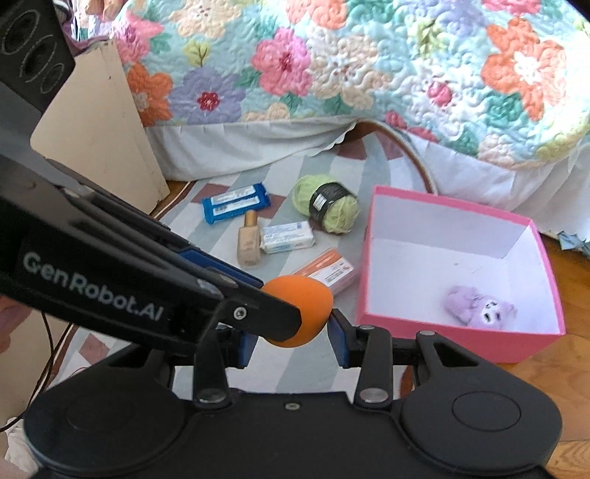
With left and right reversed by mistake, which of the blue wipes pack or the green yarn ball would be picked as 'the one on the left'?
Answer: the green yarn ball
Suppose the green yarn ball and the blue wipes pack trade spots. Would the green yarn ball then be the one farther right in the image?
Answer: no
